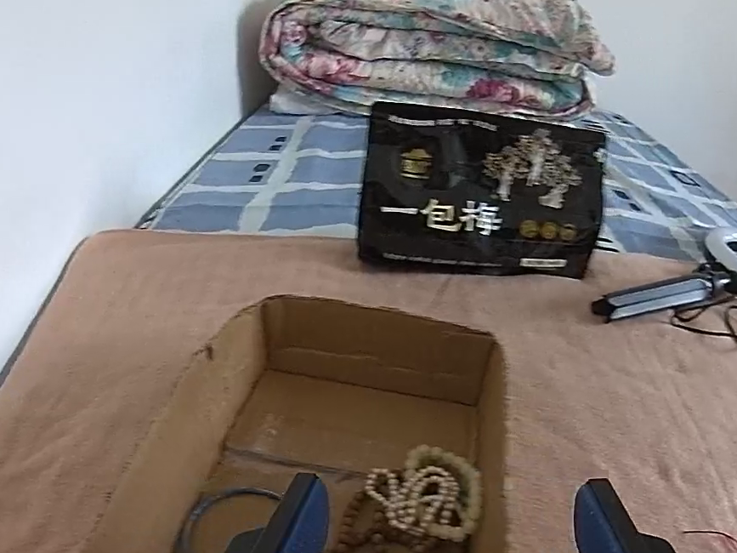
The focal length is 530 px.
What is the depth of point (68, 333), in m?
0.36
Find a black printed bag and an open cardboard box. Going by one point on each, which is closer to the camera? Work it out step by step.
Black printed bag: pixel (480, 198), depth ≈ 47.4 cm
Open cardboard box: pixel (480, 377), depth ≈ 34.4 cm
Depths: 34.4 < 47.4
Answer: open cardboard box
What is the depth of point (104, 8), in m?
0.38
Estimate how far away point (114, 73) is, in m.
0.44
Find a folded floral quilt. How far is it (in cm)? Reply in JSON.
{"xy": [429, 45], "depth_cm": 94.0}
